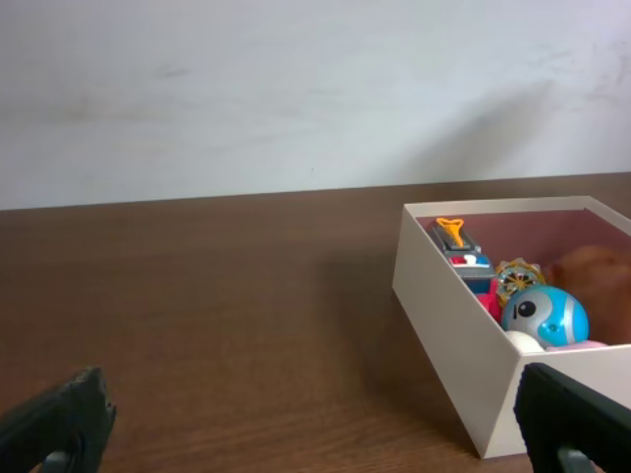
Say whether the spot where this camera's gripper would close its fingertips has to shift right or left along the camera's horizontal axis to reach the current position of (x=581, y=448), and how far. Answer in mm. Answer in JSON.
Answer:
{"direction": "right", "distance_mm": 47}

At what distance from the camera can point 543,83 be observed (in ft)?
2.13

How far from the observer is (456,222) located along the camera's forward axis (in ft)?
1.28

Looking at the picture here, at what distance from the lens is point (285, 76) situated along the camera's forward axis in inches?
22.30

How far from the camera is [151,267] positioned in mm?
456

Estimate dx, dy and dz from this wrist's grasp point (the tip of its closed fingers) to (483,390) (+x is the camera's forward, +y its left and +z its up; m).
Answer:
(0.165, -0.103, -0.061)

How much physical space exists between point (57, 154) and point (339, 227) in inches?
14.89

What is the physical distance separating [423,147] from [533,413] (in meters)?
0.61

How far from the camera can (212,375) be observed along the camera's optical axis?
324mm

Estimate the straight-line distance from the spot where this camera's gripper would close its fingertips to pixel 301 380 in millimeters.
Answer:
239

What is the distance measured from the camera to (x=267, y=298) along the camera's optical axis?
1.345 feet

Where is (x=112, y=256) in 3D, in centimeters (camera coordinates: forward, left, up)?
(47.3, 22.5, -2.3)

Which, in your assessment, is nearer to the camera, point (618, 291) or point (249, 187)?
point (618, 291)

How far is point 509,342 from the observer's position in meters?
0.23

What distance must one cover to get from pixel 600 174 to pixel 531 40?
294 mm

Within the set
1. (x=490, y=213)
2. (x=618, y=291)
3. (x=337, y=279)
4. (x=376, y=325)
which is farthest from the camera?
(x=337, y=279)

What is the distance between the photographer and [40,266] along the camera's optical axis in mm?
454

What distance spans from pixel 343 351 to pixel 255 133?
35.6cm

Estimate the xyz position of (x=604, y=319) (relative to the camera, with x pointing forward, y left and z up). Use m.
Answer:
(0.308, -0.212, -0.061)

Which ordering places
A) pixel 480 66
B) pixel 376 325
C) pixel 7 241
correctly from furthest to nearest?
pixel 480 66, pixel 7 241, pixel 376 325

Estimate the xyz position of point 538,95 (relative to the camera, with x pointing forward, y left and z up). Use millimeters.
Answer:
(655, -346, 219)

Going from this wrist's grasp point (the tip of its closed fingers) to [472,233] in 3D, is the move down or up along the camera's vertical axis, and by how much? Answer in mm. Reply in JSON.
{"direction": "up", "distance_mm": 37}

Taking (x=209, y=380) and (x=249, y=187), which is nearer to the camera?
(x=209, y=380)

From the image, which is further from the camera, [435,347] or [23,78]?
[23,78]

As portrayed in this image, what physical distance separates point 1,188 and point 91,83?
0.619 feet

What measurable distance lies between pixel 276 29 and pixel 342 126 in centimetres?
15.6

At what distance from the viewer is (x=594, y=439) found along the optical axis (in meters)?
0.07
